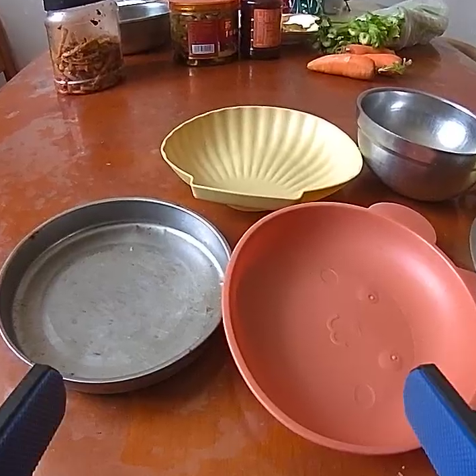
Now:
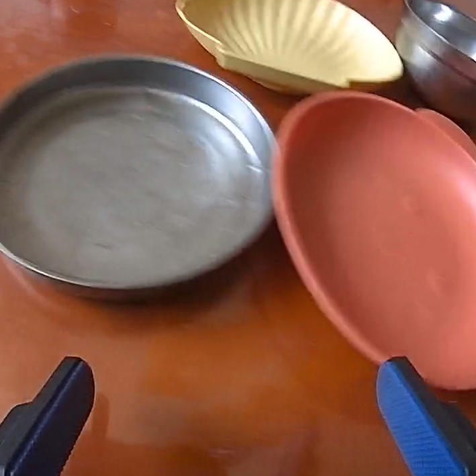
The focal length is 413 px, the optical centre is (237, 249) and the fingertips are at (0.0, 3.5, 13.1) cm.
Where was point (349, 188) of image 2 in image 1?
[301, 289]
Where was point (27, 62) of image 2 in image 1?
[43, 204]
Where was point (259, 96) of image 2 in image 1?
[226, 220]
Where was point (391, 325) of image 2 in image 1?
[337, 406]
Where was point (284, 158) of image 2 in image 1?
[232, 274]
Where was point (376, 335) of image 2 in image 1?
[319, 414]
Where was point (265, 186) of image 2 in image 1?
[223, 298]
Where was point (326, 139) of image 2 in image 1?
[280, 249]
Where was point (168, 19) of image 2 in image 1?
[160, 154]
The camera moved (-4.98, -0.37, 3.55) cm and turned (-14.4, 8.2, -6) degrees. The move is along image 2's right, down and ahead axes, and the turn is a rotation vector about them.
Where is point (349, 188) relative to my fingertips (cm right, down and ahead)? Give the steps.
Same point in image 1: (301, 289)
Lens distortion: small
Corrected for the turn = (301, 289) rotated by (14.4, -8.2, 6) degrees = (242, 188)
Parallax in x = 242 - 349 = -107 px
Pixels from centre = 242 - 237 = 5 px
Depth = (focal length × move right - pixels from centre × move ahead) / parallax = (413 × (-4.98) - 5 × 3.55) / (-107) = (-2056.74 - 17.75) / (-107) = -2074.49 / (-107) = 19.4 cm
Right of the camera ≈ 5.4 cm
Down from the camera ≈ -3.0 cm
Offset = (right, down, depth) - fingertips = (5.4, -3.0, 19.4) - (0.0, 3.5, 13.1) = (5.4, -6.5, 6.3) cm
Between the fingers? no
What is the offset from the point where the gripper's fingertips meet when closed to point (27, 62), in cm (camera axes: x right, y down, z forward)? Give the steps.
Same point in image 1: (43, 204)
Lens distortion: too large to triangulate
Depth ≈ 22.2 cm
Right of the camera ≈ -13.6 cm
Down from the camera ≈ -12.2 cm
Offset = (right, down, depth) - fingertips = (-13.6, -12.2, 22.2) - (0.0, 3.5, 13.1) = (-13.6, -15.7, 9.1) cm
Between the fingers? no
